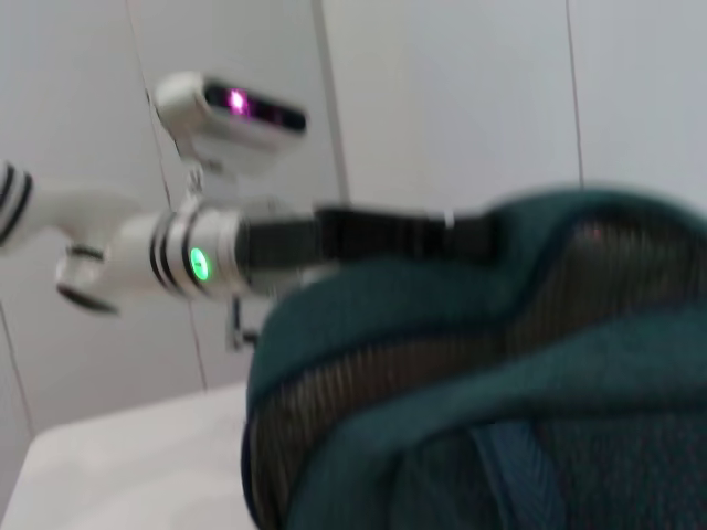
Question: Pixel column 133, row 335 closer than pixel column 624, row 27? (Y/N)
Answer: N

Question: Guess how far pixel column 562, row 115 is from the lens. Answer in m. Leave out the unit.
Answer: 0.70

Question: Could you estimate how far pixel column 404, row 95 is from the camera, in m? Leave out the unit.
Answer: 1.05

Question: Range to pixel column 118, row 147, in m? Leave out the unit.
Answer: 1.28

